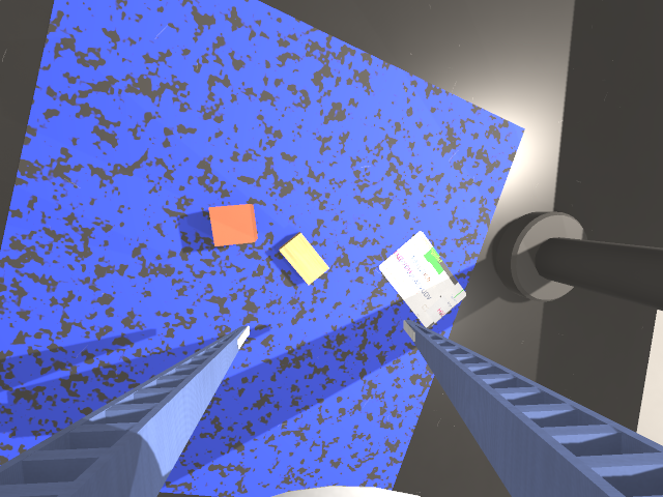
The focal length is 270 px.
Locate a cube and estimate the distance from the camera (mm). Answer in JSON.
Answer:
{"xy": [233, 225], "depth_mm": 198}

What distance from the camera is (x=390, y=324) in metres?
0.265

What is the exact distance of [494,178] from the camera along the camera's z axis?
0.263 meters

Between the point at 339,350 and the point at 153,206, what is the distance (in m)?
0.201

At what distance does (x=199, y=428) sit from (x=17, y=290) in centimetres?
18.0

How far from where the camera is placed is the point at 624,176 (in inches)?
11.47

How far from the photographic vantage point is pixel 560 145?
27.2 centimetres

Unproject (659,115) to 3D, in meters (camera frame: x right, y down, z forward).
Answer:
(0.348, -0.141, 0.288)

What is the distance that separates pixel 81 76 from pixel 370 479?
1.434 feet

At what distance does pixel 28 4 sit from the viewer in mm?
182

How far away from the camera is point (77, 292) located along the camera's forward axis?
8.32 inches

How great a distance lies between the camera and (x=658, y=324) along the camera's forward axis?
1.284 feet

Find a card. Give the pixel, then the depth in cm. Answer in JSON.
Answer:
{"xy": [423, 280], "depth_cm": 26.3}

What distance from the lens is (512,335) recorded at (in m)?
0.295

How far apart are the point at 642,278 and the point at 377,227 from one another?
0.600 ft

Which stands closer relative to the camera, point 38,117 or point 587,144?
point 38,117

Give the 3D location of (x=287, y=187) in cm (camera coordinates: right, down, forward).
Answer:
(-3.7, -5.1, 22.9)

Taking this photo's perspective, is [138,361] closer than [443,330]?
Yes

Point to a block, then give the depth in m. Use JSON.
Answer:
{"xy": [304, 258], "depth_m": 0.227}

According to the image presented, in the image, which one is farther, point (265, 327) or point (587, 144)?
point (587, 144)
